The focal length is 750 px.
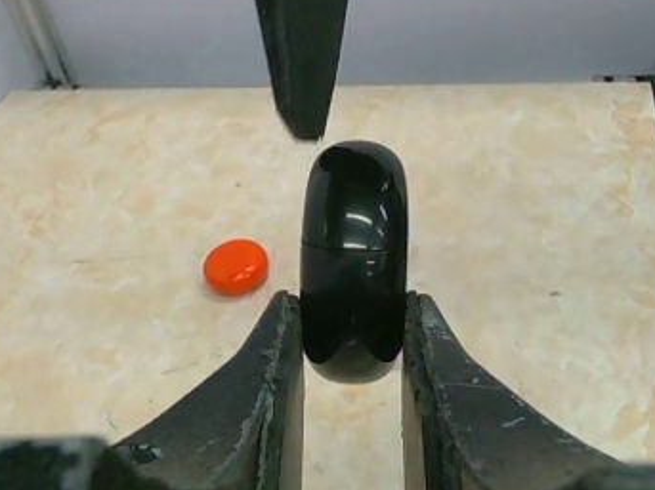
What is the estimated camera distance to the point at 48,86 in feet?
3.03

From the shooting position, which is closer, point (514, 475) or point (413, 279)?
point (514, 475)

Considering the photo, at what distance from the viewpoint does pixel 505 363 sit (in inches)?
18.61

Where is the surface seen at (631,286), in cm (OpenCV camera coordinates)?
(20.7, 2.9, 50.2)

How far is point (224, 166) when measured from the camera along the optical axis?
690 millimetres

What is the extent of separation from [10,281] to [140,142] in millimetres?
201

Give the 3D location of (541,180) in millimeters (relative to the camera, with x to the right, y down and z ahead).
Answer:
(175, -53, 603)

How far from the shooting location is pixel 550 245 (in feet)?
1.79

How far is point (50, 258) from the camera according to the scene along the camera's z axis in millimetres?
629

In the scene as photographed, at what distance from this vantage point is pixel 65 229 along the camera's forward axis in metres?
0.65

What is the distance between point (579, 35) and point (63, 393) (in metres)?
0.58

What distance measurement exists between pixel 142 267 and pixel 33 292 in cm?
8.8

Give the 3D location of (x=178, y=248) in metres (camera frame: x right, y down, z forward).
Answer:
(-0.120, 0.003, 0.611)

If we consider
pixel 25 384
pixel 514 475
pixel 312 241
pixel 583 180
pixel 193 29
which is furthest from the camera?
pixel 193 29

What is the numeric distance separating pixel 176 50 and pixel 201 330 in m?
0.45

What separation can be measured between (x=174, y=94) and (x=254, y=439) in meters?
0.77

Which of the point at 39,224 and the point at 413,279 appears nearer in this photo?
the point at 413,279

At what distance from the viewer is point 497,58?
0.78 m

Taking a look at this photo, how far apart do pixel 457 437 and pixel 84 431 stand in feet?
1.48

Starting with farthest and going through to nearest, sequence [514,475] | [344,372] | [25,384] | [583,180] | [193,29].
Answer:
[193,29] > [583,180] > [25,384] > [344,372] > [514,475]

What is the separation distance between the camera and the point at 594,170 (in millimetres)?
601

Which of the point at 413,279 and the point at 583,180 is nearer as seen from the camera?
the point at 413,279

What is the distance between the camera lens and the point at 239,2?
0.81m
